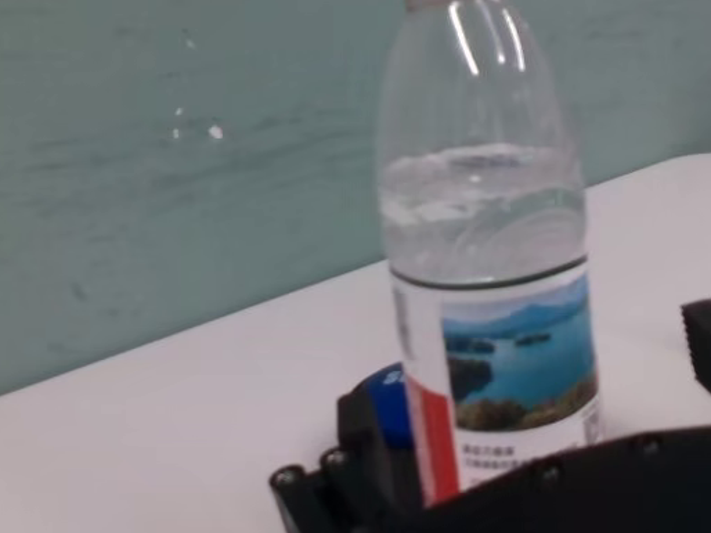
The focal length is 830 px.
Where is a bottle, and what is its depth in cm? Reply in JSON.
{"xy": [479, 173], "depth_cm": 23.0}
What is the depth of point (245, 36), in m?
0.54
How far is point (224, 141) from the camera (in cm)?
54.2
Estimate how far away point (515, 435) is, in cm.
24.3
